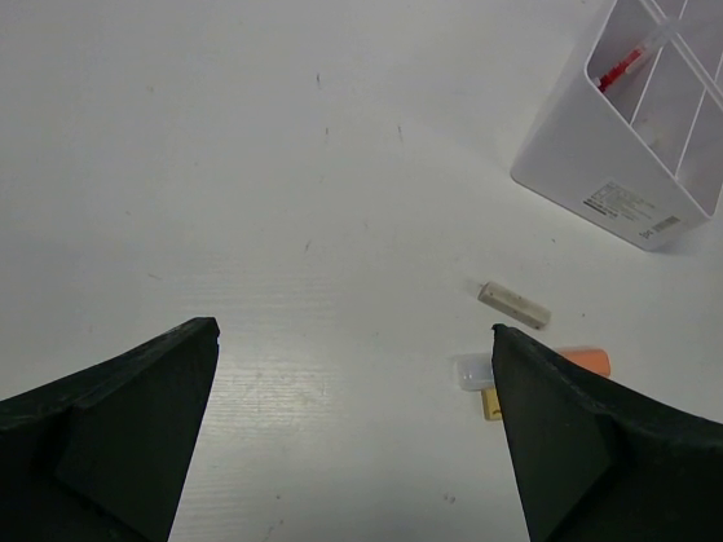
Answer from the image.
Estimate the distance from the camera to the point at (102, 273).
0.38 m.
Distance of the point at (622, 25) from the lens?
0.36 m.
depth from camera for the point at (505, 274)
0.41 m.
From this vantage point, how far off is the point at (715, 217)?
0.45 m.
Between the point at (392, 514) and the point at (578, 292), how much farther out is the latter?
0.07 m.
